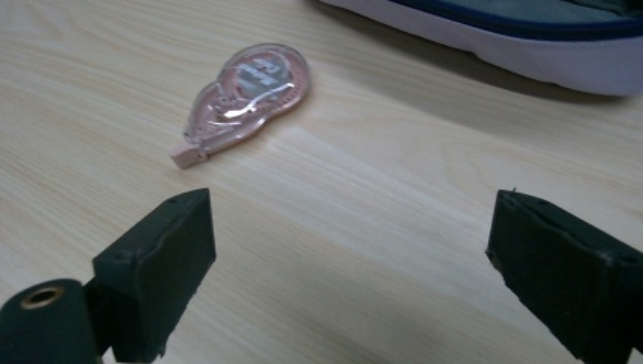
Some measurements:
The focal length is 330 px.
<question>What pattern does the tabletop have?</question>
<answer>Light wood grain</answer>
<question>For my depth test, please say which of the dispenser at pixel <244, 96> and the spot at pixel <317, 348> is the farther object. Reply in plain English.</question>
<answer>The dispenser at pixel <244, 96> is deeper.</answer>
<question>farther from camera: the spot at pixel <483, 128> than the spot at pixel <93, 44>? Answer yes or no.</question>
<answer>no</answer>
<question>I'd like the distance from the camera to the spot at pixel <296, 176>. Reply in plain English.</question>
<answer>About 6.4 inches.</answer>
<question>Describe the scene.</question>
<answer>A translucent pinkish correction-tape-style dispenser lies on a pale wooden surface. Part of a light-coloured case with a dark blue edge shows at the top right. Two dark gripper fingers reach in from the lower left and right.</answer>
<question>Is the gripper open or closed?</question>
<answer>The gripper is open, with a wide gap between its fingers.</answer>
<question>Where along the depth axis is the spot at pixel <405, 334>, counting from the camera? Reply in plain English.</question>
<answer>About 4.9 inches.</answer>
